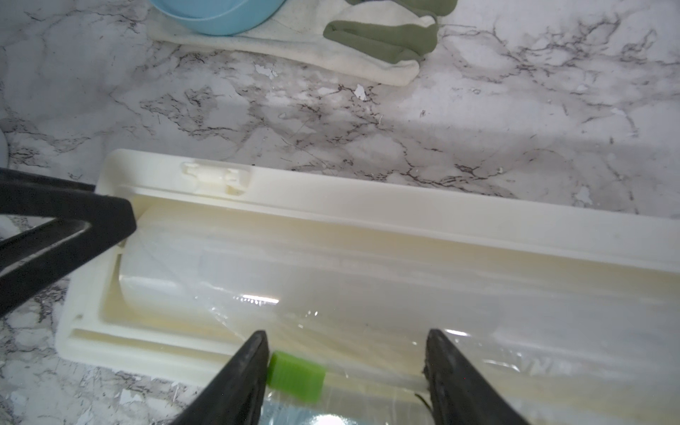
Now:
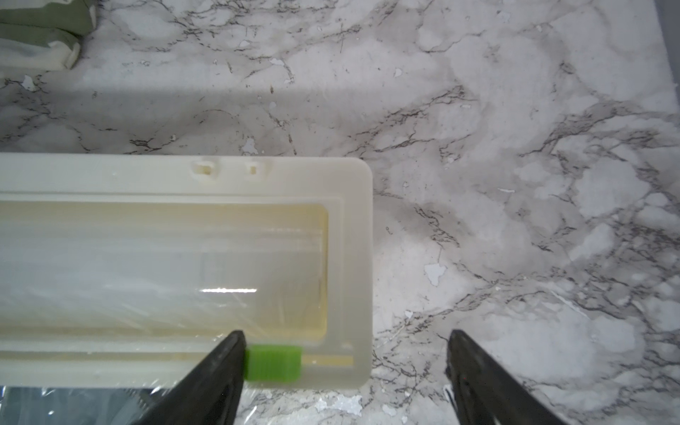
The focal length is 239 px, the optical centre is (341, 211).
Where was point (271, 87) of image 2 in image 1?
[611, 137]
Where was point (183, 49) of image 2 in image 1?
[515, 83]
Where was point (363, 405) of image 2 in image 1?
out of view
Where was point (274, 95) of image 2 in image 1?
[614, 146]
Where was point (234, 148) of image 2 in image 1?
[566, 194]
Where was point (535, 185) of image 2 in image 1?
out of view
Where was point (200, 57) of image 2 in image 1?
[533, 94]
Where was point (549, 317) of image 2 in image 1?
out of view
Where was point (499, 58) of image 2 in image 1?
out of view
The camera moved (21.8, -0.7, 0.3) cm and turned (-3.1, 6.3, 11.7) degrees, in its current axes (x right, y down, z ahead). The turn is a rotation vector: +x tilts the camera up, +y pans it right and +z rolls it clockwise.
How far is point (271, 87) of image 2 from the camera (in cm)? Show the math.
Match in image 1: (611, 137)
Lens distortion: small, but non-square pixels can throw off triangulation
Estimated depth: about 18.7 cm
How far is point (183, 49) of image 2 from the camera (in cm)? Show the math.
Match in image 1: (515, 83)
Lens distortion: small, but non-square pixels can throw off triangulation
Estimated depth: about 18.9 cm
